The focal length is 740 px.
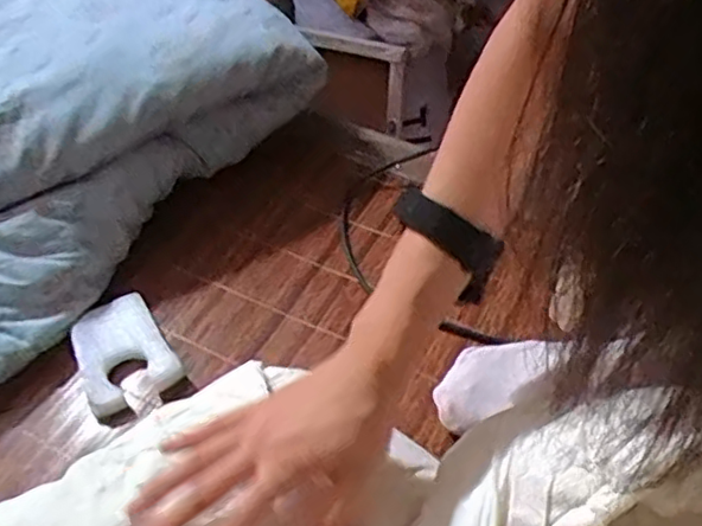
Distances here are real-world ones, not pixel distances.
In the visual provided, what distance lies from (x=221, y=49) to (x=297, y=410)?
0.35 meters

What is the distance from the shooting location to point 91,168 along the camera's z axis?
2.035 feet

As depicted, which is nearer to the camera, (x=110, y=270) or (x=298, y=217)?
(x=110, y=270)

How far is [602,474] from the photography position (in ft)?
1.39

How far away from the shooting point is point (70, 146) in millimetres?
608

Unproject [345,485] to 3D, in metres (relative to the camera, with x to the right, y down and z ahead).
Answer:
(-0.003, 0.134, 0.444)

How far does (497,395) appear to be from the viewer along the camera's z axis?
1.807 ft

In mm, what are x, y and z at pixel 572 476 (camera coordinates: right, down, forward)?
(131, 127, 431)

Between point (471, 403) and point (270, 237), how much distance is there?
0.25m

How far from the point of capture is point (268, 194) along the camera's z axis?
28.41 inches

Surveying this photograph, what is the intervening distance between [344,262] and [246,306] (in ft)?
0.32

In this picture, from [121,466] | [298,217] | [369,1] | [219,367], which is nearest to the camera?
[121,466]

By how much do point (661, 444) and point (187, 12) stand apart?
0.53 metres

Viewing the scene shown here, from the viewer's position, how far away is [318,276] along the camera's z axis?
0.66 metres

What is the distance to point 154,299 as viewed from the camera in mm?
636

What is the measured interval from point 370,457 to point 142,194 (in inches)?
13.03

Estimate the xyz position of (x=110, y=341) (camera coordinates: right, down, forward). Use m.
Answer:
(-0.191, 0.063, 0.598)

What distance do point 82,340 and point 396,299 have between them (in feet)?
0.94

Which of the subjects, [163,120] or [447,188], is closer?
[447,188]

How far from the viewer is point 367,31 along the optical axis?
41.79 inches

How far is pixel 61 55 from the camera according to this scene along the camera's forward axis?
24.28 inches

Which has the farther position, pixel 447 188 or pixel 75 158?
pixel 75 158

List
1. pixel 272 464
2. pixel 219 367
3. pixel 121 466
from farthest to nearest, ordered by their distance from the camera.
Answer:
pixel 219 367 > pixel 121 466 > pixel 272 464
